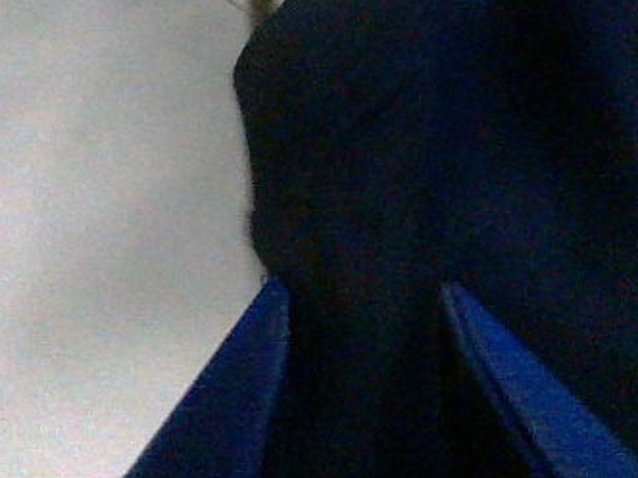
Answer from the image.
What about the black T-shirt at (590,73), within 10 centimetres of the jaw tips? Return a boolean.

true

